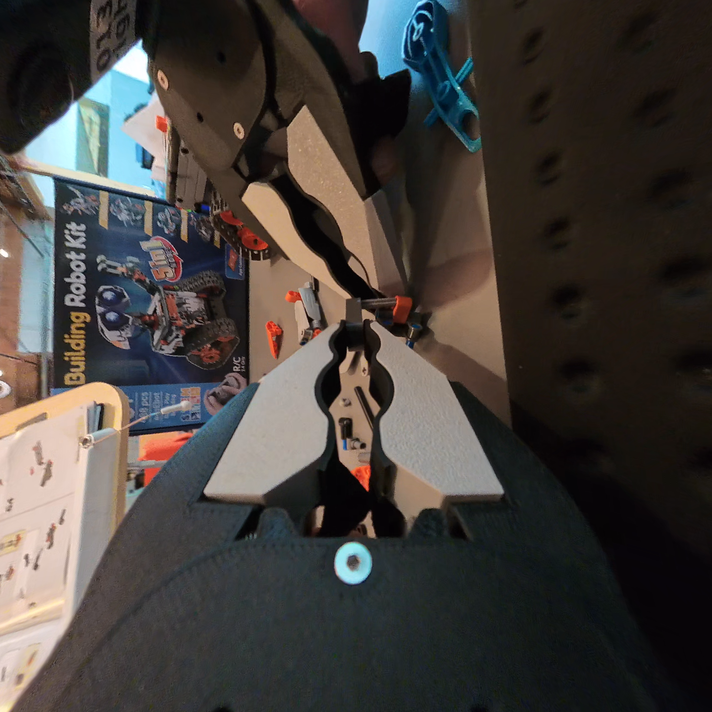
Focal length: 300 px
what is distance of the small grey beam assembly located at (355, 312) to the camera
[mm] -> 141mm
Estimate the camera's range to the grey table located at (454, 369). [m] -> 0.147m
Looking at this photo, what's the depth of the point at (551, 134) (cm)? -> 9.3cm
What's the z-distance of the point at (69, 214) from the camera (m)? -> 0.365m
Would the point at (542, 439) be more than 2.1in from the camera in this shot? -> Yes
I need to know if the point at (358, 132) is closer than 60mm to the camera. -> No
